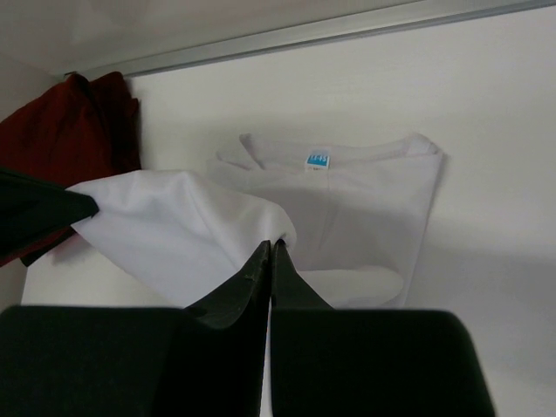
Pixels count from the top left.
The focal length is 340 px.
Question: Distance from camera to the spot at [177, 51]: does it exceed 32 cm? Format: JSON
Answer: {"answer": true}

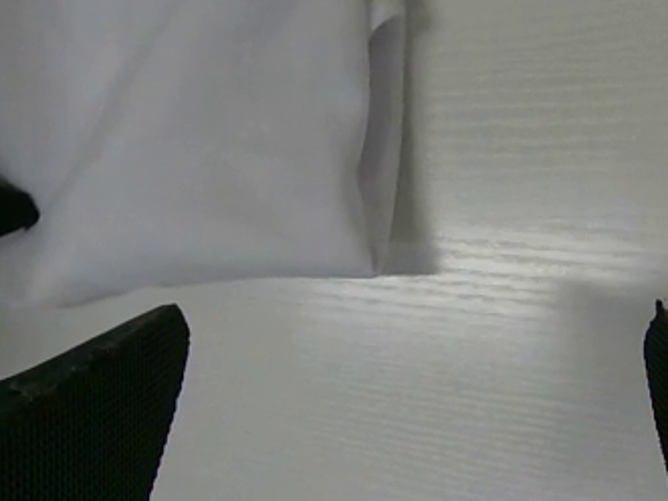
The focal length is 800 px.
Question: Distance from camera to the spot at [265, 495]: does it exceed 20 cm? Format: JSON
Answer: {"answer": true}

